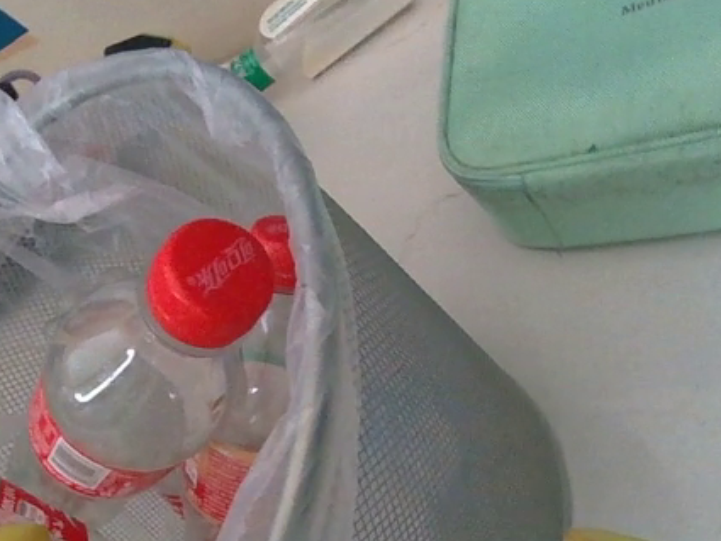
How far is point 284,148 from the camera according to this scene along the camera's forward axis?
179 mm

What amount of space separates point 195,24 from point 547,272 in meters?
0.477

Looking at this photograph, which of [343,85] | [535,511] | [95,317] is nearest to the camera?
[95,317]

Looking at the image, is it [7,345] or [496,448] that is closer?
[496,448]

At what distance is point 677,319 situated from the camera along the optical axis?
0.383 metres

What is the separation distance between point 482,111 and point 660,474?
0.218 metres

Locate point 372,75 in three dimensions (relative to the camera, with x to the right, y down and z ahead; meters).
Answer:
(0.009, -0.166, 0.587)

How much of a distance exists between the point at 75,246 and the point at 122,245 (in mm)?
23

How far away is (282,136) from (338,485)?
0.093 metres

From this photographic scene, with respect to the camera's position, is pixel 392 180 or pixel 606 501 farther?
pixel 392 180

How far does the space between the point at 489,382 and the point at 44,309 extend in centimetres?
22.1

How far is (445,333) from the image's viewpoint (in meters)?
0.275

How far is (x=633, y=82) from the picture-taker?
353 millimetres

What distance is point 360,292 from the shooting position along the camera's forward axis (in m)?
0.197

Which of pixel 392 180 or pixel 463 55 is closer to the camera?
pixel 463 55

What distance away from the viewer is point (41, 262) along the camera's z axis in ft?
1.038

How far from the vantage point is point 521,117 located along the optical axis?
1.240ft

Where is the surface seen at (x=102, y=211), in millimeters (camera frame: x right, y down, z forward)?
(-116, -27, 292)

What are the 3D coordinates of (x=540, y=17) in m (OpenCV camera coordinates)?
(0.101, -0.143, 0.399)

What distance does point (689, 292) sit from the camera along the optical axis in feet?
1.262

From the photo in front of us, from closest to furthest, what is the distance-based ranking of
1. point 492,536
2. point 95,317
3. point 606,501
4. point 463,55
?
point 95,317 → point 492,536 → point 606,501 → point 463,55

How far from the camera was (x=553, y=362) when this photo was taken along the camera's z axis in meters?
0.408

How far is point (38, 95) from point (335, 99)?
0.363 meters
